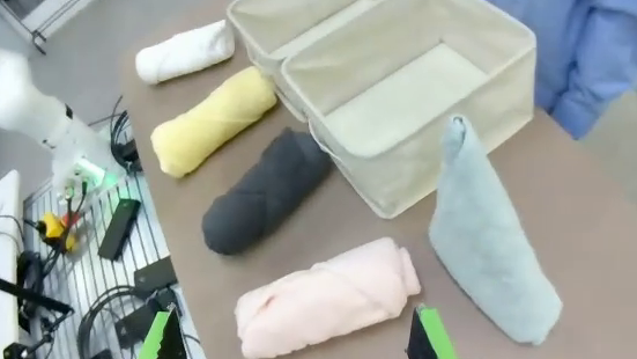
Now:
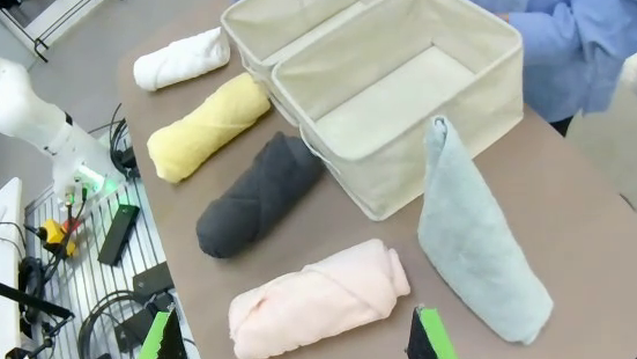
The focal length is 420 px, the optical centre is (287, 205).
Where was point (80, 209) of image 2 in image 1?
[80, 202]
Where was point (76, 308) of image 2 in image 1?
[76, 303]
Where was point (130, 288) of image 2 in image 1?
[130, 284]
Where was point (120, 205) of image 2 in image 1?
[121, 199]
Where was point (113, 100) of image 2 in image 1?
[114, 92]
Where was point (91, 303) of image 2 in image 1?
[91, 299]
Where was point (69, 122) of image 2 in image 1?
[69, 115]
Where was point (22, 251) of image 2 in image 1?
[20, 245]
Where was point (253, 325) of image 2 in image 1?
[262, 324]
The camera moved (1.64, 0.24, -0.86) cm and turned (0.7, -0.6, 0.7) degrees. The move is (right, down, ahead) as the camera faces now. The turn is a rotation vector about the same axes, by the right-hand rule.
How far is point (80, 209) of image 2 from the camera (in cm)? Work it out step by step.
Match in image 1: (80, 202)
Lens distortion: too large to triangulate
Estimated depth ≈ 98.9 cm
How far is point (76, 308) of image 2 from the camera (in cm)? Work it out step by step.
Match in image 1: (76, 303)
Lens distortion: too large to triangulate
Estimated depth ≈ 88.6 cm
